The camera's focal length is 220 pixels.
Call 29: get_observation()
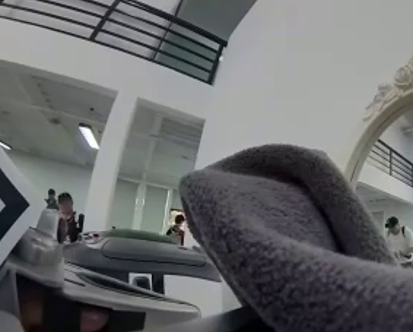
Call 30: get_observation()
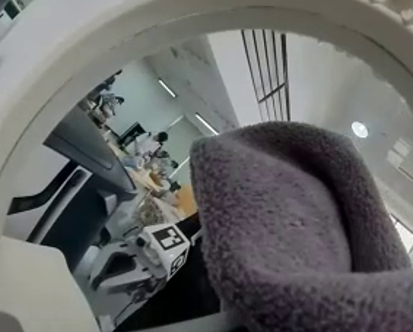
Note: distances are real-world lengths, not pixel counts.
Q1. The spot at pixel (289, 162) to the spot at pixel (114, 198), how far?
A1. 1.09 metres

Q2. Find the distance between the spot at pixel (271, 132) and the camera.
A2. 0.10 metres

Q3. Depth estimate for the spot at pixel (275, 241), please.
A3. 0.07 metres

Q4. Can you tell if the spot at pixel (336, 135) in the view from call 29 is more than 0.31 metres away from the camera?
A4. yes

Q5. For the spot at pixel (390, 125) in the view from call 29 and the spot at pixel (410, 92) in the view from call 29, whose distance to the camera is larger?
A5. the spot at pixel (390, 125) in the view from call 29

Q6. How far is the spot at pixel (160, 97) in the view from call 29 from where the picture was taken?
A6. 2.60 metres

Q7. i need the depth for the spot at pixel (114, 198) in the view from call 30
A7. 1.07 metres

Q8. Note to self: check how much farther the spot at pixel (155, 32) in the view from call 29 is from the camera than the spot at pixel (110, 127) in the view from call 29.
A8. 0.65 metres

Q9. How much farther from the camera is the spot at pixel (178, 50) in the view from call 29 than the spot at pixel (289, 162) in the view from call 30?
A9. 2.99 metres

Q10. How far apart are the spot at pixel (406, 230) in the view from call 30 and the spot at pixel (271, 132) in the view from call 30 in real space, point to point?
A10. 6.74 metres

